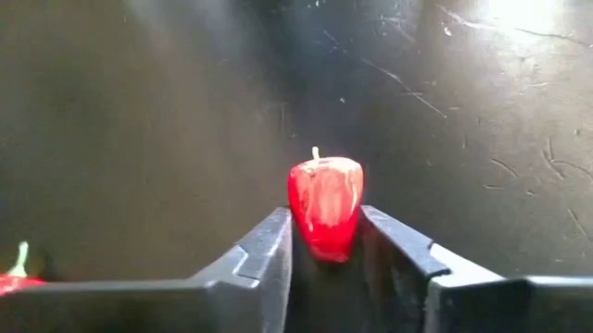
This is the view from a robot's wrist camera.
Quick check: width of the red pepper seen at (324, 178)? (Unit: mm)

about 23 mm

How far does the red pepper seen at (324, 178) extend at its longest? (Unit: mm)

about 34 mm

